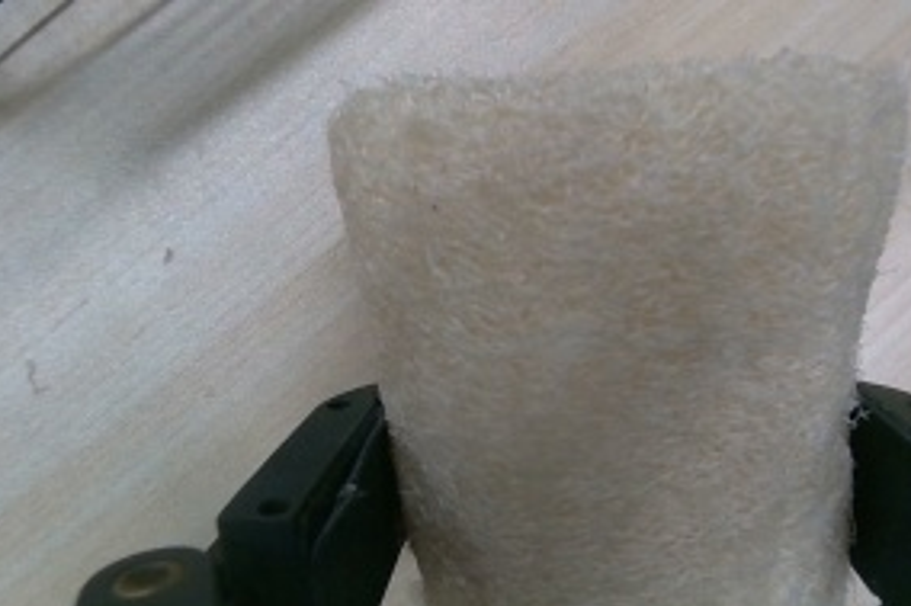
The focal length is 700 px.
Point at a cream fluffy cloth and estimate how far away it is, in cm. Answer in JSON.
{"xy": [617, 222], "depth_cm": 6.0}
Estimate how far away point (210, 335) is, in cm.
12.1
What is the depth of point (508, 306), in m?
0.064
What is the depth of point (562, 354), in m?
0.065
